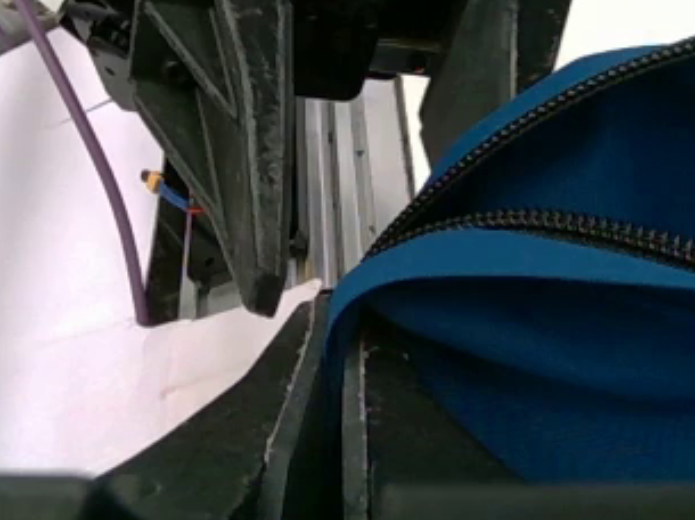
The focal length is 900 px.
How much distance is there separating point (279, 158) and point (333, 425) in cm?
7.6

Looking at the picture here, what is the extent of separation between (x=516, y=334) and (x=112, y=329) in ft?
1.278

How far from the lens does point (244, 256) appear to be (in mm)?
174

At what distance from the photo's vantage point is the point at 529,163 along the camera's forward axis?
0.545ft

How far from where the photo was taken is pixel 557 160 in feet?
0.558

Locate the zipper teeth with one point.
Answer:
(630, 247)

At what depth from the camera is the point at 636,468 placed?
0.157 metres

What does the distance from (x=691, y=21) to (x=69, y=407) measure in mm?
376

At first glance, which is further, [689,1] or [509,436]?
[689,1]

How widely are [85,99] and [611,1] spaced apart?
394 millimetres

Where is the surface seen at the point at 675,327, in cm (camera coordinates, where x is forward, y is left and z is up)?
(15.6, -5.8, -1.2)

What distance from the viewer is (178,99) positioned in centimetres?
21.4

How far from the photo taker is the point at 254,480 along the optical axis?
0.076 metres

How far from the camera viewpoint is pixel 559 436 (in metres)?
0.154

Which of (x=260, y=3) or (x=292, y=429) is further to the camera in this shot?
(x=260, y=3)

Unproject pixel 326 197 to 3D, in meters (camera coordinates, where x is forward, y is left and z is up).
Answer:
(0.488, 0.011, 0.035)

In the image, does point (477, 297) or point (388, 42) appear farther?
point (388, 42)

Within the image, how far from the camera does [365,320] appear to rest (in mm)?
132
